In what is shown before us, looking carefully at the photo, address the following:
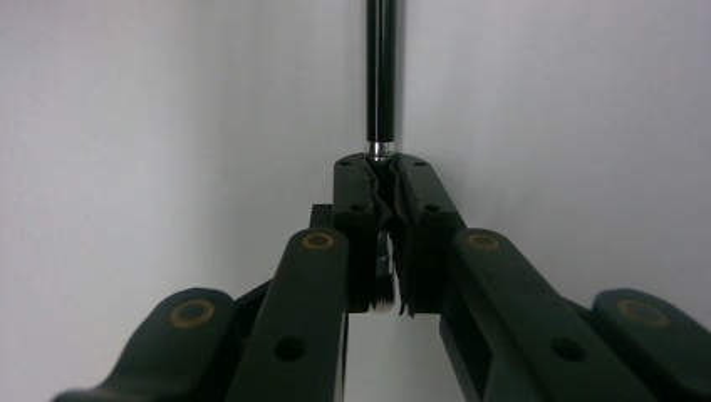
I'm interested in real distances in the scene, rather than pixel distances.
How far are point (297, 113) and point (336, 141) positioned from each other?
0.55 inches

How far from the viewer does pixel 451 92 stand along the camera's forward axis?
0.316 ft

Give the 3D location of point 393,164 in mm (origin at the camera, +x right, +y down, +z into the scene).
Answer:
(10, -9, 93)

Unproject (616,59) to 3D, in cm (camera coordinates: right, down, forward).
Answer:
(6.3, -3.4, 8.7)

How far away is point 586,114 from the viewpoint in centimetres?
9.2

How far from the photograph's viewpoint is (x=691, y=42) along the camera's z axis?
8.4cm

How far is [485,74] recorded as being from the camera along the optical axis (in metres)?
0.094

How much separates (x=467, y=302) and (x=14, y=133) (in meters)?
0.159

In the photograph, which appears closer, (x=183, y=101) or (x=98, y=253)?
(x=183, y=101)

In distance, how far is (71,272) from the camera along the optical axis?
0.141 metres

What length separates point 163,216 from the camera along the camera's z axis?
12.5 cm

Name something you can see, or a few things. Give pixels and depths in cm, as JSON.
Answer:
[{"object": "black shaft", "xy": [381, 67], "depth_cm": 8.9}]

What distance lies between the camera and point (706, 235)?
0.095 m

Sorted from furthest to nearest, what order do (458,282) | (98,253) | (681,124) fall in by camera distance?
1. (98,253)
2. (681,124)
3. (458,282)

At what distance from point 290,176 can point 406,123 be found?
38mm

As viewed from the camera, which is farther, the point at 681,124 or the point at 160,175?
the point at 160,175

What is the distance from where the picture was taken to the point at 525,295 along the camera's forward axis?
0.176ft

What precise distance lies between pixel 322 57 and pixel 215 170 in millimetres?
49
